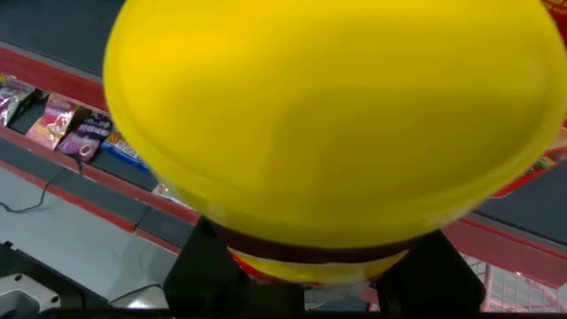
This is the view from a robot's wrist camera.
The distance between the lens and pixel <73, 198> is one hundred seventeen centimetres.
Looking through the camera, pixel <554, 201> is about twenty-seven centimetres away.
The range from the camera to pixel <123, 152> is seventy-six centimetres.
